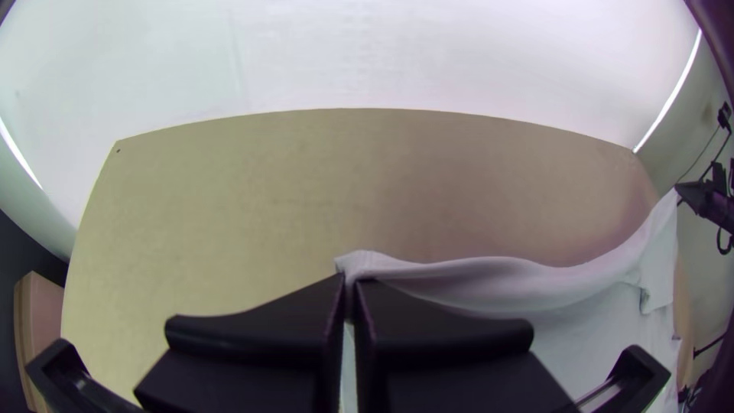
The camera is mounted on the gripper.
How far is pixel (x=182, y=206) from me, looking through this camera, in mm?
228mm
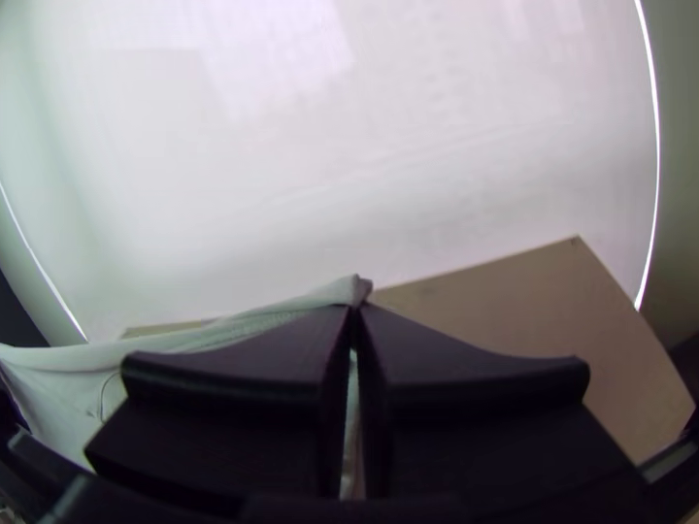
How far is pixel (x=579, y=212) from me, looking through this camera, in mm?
556mm
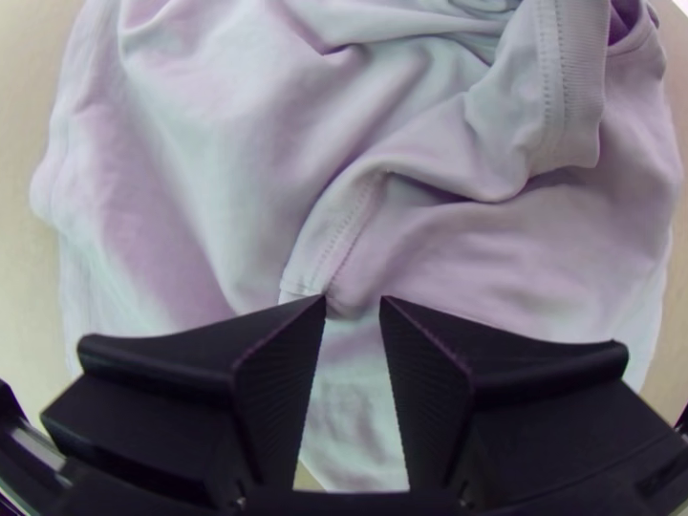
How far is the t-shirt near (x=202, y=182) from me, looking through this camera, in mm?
106mm
